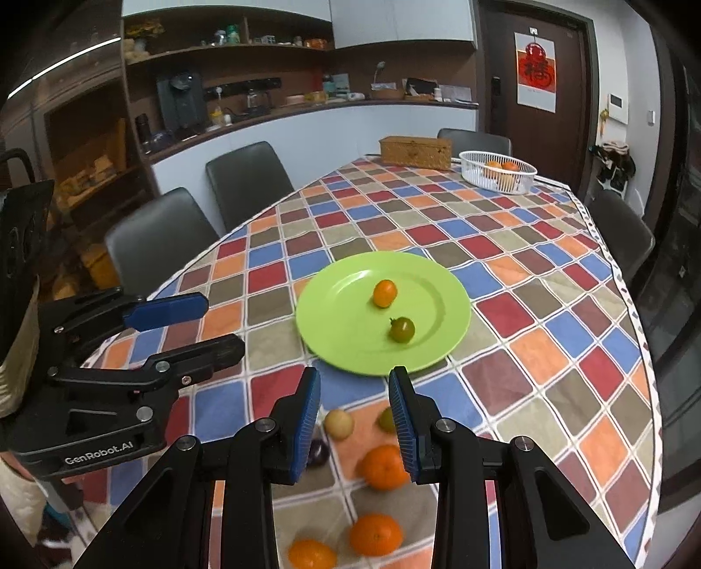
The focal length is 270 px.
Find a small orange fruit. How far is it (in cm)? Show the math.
Position in the image: (384, 292)
Opposite edges: (376, 306), (392, 281)
Span in the image = √((392 - 376)² + (306 - 281)²) = 30 px
Actual span ≈ 3.8 cm
Distance = focal length × actual span / span in the image = 270 × 3.8 / 30 = 34.2 cm
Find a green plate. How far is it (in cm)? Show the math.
Position in the image: (342, 337)
Opposite edges: (296, 326), (470, 301)
Span in the image = √((470 - 296)² + (326 - 301)²) = 176 px
Actual span ≈ 21.9 cm
Distance = focal length × actual span / span in the image = 270 × 21.9 / 176 = 33.6 cm
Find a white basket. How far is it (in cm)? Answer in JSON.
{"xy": [498, 172], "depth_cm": 60.1}
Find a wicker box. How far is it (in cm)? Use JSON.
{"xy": [415, 151], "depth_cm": 82.0}
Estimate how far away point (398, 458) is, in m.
0.185
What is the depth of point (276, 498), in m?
0.188
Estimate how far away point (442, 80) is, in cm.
145.1
